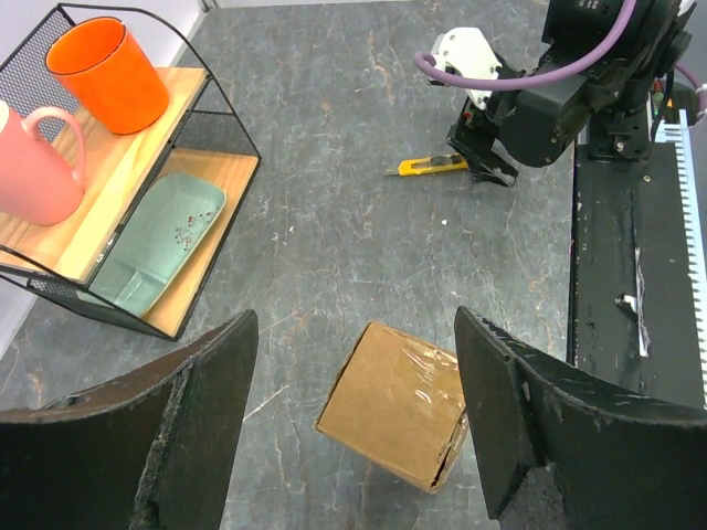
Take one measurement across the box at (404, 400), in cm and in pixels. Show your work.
Real size ≈ 6.9 cm
Edges: (375, 461), (432, 346)
Size in pixels = sqrt((432 - 375)^2 + (461 - 346)^2) = 128 px
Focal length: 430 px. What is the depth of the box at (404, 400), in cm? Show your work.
Depth = focal length * real size / size in pixels = 430 * 6.9 / 128 = 23.2 cm
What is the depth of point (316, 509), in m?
0.428
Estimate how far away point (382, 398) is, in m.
0.238
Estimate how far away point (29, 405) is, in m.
0.540
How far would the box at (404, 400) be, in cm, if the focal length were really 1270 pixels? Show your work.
Depth = focal length * real size / size in pixels = 1270 * 6.9 / 128 = 68.5 cm
